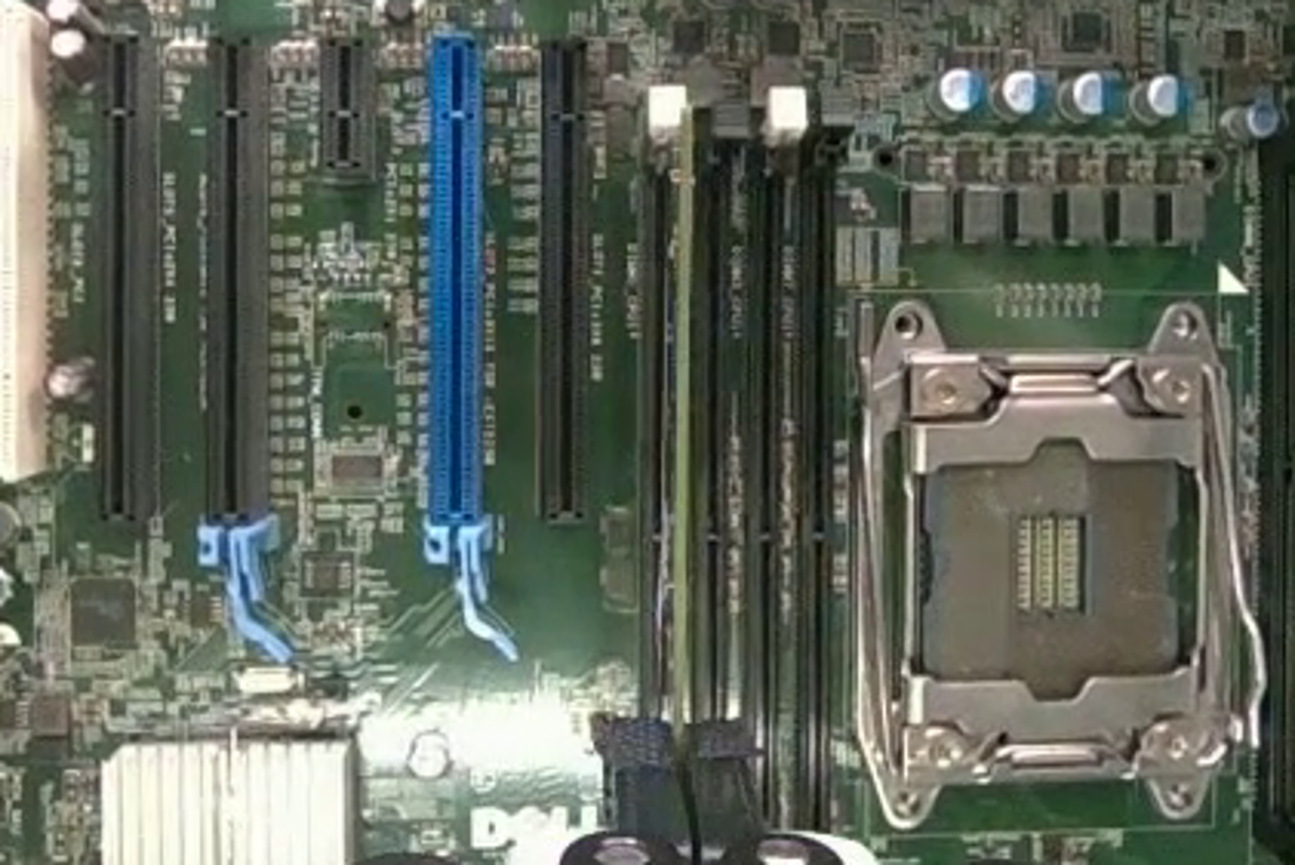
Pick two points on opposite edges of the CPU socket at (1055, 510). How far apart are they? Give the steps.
Real size ≈ 8.4 cm
Endpoints: (1052, 352), (1061, 777)
Size in the image = √((1061 - 1052)² + (777 - 352)²) = 425 px
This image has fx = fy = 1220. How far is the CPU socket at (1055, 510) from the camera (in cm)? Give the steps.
Distance from the camera = focal length × real size / size in the image = 1220 × 8.4 / 425 = 24.1 cm
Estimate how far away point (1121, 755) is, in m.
0.239
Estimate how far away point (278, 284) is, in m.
0.233
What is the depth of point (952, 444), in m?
0.234
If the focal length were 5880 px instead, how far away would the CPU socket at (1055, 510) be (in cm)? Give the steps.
Distance from the camera = focal length × real size / size in the image = 5880 × 8.4 / 425 = 116.2 cm
